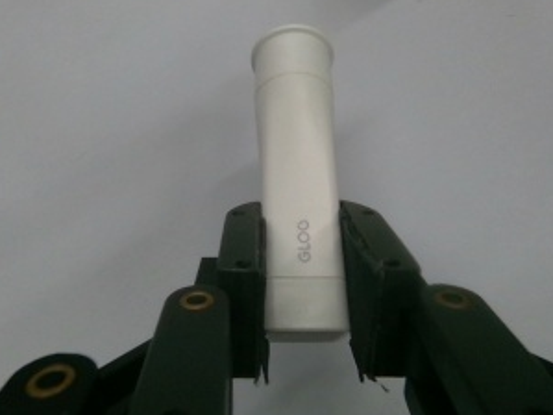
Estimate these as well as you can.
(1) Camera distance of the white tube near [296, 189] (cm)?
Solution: 8.7 centimeters
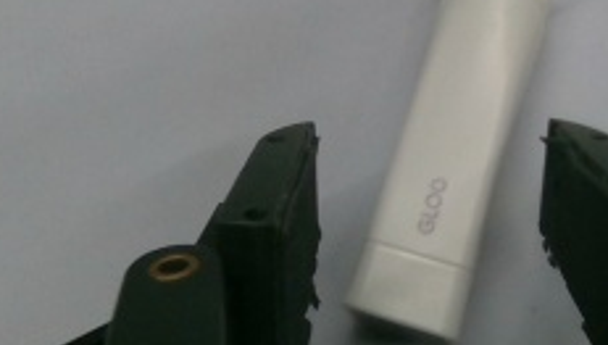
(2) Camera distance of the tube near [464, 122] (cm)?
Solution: 10.6 centimeters
